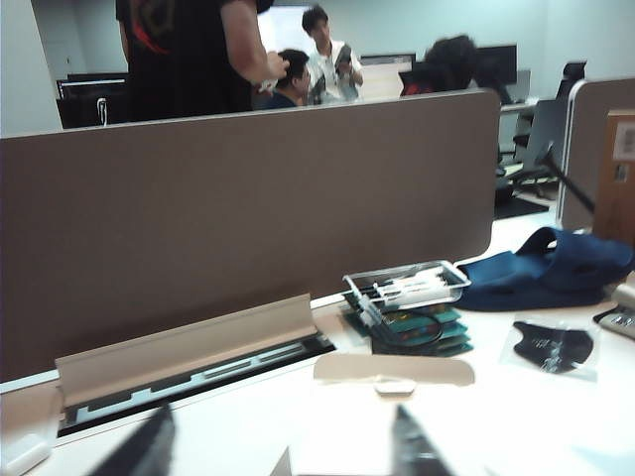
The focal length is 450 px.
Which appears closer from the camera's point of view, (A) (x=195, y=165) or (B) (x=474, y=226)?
(A) (x=195, y=165)

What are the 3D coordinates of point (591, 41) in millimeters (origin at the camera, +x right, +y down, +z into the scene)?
(3022, -2256, 5134)

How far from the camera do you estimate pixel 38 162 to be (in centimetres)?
55.7

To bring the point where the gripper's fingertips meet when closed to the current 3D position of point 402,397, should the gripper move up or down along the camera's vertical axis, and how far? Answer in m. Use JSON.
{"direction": "down", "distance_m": 0.071}

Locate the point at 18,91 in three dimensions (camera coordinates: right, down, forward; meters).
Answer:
(-1.182, -0.568, 1.733)

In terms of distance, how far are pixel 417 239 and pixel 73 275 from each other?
55.9 centimetres

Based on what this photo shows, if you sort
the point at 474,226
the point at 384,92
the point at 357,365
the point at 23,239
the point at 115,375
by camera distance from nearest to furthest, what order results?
the point at 357,365 < the point at 23,239 < the point at 115,375 < the point at 474,226 < the point at 384,92

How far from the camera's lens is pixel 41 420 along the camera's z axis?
56.7cm

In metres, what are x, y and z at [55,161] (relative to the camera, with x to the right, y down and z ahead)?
(-0.338, -0.097, 0.564)

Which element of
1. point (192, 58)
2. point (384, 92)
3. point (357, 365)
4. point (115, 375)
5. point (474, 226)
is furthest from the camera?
point (384, 92)

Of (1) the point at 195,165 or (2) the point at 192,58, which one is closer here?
(1) the point at 195,165

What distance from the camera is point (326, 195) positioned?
2.404ft

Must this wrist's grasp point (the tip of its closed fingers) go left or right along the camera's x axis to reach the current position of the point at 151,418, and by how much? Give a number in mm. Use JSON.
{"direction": "left", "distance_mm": 205}

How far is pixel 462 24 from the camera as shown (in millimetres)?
5208

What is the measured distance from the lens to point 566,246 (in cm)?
72.3

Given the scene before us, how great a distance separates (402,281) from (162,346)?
0.37 metres

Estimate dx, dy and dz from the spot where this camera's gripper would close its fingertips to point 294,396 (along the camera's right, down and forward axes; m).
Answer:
(-0.032, 0.164, 0.485)

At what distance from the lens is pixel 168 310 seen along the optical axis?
68.0cm

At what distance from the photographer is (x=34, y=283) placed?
23.39 inches

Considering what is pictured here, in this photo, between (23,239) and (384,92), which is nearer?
(23,239)

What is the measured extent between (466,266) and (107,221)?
57.8 cm

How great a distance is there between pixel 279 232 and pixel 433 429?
476 mm

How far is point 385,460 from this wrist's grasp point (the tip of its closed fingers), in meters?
0.20

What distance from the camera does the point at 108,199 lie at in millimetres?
602

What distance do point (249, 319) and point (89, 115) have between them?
2.07 meters

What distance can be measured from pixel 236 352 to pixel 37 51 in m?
1.68

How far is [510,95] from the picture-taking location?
5.43 m
